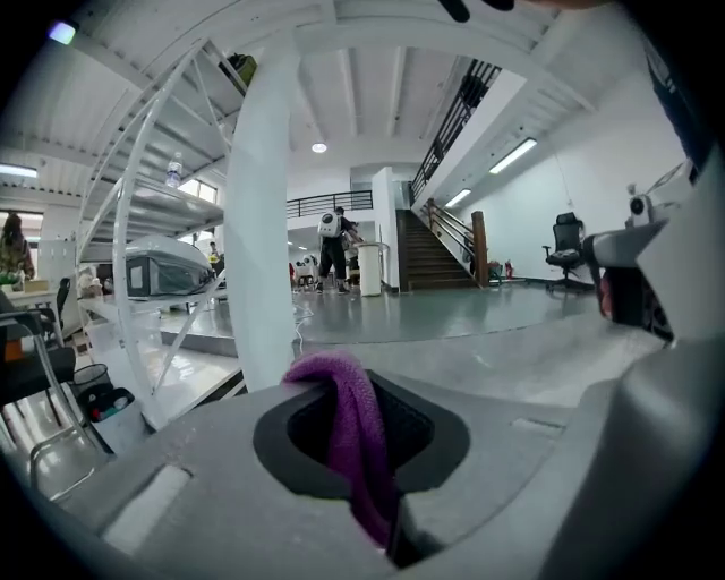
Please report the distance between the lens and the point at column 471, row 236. 2.9 meters
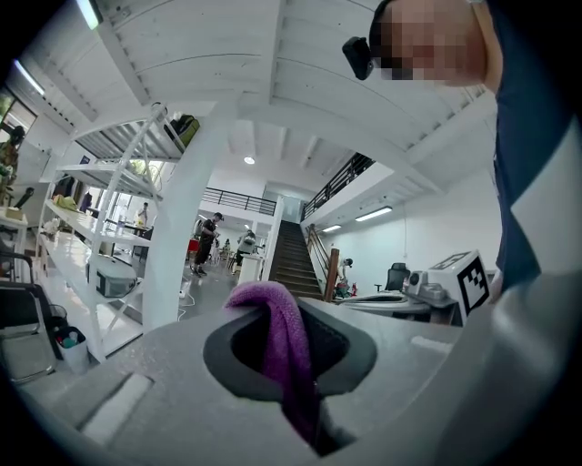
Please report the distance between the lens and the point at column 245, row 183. 6.7 meters
